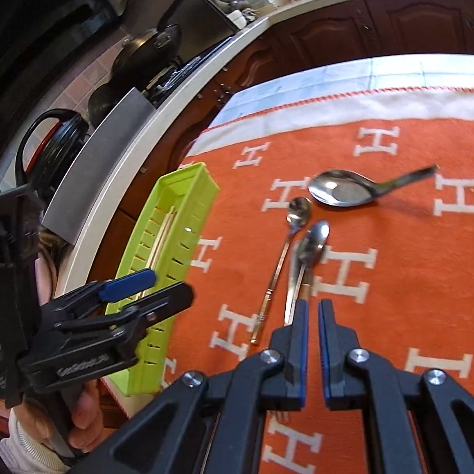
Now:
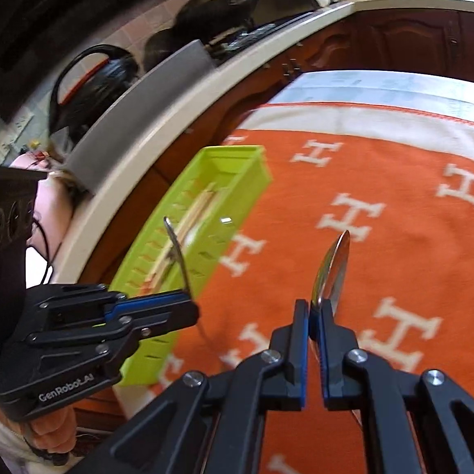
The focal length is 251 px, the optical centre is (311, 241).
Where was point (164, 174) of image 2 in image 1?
[129, 213]
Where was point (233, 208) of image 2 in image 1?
[190, 218]
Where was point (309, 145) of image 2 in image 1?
[245, 152]
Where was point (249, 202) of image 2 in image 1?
[203, 210]
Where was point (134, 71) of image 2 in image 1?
[85, 128]
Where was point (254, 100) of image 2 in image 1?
[195, 129]
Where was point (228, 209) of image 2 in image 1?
[186, 220]
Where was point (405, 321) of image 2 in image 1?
[346, 259]
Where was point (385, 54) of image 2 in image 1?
[308, 57]
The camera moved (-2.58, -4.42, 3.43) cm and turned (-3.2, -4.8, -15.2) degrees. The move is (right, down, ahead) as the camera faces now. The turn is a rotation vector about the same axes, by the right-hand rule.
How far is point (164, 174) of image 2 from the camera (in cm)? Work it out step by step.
Match in image 1: (129, 213)
Lens distortion: too large to triangulate
Estimated depth ≈ 38.5 cm
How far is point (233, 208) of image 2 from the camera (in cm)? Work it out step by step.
Match in image 1: (190, 218)
Lens distortion: too large to triangulate
Estimated depth ≈ 24.9 cm
